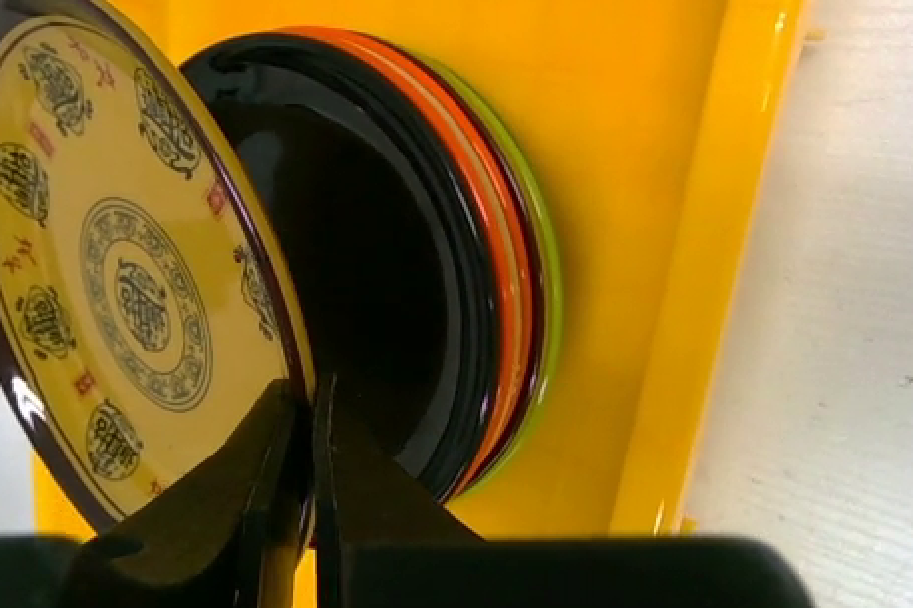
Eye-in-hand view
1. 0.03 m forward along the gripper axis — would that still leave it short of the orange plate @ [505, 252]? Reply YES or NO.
YES
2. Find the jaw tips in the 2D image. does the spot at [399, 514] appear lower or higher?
lower
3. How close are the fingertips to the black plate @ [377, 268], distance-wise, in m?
about 0.05 m
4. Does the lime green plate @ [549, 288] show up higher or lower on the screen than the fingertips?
higher
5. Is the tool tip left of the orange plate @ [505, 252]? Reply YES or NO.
YES
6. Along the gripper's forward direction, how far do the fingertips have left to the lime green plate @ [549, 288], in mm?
about 45 mm
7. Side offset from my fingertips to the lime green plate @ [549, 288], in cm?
6 cm right
